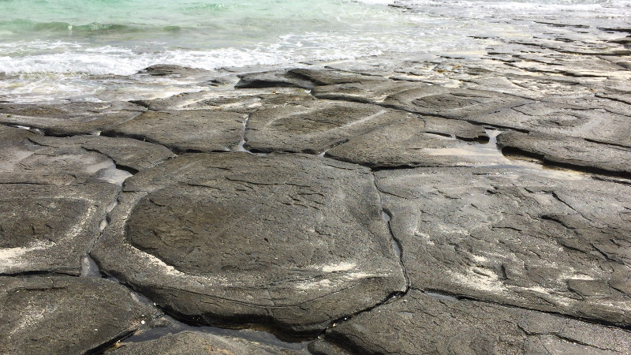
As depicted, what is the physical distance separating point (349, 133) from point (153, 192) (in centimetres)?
152

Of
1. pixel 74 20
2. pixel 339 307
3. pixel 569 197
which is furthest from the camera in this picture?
pixel 74 20

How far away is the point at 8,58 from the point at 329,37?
15.7ft

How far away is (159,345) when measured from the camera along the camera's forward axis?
183 centimetres

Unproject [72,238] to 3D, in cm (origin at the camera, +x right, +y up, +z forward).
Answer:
(-106, -27, 250)

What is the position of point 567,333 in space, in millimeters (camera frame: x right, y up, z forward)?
(856, -529, 1948)

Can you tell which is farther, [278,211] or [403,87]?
[403,87]

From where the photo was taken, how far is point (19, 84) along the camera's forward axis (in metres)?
5.83

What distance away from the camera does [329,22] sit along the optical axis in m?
11.6

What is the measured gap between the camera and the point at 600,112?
14.8 ft

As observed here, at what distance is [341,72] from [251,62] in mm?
1492

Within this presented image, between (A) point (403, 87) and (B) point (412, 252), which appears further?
(A) point (403, 87)

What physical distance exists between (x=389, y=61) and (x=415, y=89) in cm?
191

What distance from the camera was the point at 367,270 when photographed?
7.54 feet

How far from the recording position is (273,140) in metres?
3.80

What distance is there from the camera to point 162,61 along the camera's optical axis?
720 cm

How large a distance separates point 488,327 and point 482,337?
65 millimetres

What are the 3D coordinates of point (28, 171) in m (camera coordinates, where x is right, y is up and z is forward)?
(-1.61, 0.03, 3.23)

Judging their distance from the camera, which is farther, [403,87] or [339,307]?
[403,87]

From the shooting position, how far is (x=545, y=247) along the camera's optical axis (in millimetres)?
2502

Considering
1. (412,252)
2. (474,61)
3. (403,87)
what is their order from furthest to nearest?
(474,61), (403,87), (412,252)

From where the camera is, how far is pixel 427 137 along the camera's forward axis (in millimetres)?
3910

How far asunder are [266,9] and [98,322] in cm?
1272
